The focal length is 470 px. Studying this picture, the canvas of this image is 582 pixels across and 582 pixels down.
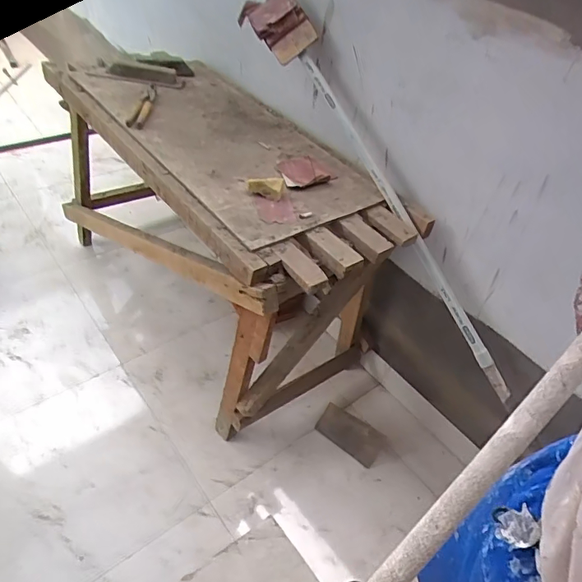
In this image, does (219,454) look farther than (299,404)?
No

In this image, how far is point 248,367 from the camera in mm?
1129

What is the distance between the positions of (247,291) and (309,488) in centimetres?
64.1

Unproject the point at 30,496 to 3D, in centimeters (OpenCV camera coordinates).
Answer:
(-63.5, 50.0, 115.2)

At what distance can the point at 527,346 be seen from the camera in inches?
41.37

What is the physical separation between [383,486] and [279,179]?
2.790 ft

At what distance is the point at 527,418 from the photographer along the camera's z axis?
0.352 metres

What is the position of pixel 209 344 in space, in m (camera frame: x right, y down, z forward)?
(-0.270, 0.175, 1.559)

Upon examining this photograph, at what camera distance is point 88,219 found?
155.7cm

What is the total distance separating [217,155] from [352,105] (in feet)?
1.142

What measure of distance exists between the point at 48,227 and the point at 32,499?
47.57 inches

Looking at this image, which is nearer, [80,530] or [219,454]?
[80,530]

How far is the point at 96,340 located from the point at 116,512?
1.858 feet

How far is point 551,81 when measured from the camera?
31.52 inches

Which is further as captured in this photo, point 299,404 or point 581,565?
point 299,404

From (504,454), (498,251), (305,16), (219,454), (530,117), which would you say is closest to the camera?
(504,454)

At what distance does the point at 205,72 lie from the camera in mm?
1670

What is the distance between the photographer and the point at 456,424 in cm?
137.1

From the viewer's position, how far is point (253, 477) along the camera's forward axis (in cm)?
125.4

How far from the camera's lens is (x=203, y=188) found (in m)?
1.040

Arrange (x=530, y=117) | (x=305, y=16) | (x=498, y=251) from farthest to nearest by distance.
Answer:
1. (x=305, y=16)
2. (x=498, y=251)
3. (x=530, y=117)

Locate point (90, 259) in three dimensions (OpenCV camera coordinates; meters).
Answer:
(-0.773, -0.122, 1.816)

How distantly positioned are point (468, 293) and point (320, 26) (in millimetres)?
712
